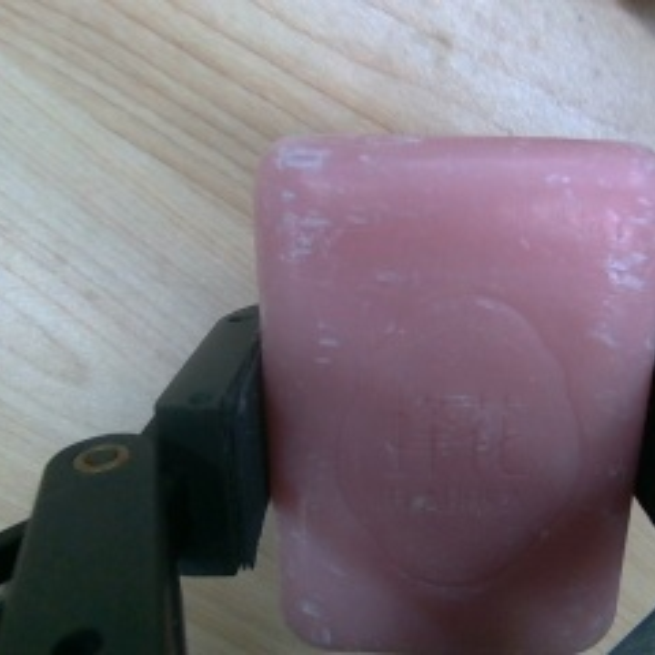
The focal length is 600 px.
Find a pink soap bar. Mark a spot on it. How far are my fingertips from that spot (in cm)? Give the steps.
Where the fingertips would meet: at (455, 361), depth ≈ 11.2 cm
Pink soap bar: at (462, 252), depth ≈ 7.2 cm
Ahead = object depth − fingertip depth = 7.2 − 11.2 = -4.0 cm
Right of the fingertips ≈ -0.2 cm
Down from the fingertips ≈ -1.6 cm
Total distance = √(ahead² + right² + down²) = √((-4.0)² + (-0.2)² + (-1.6)²) = 4.3 cm
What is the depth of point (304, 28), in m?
0.11
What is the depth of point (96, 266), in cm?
12.0
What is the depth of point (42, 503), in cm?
6.1
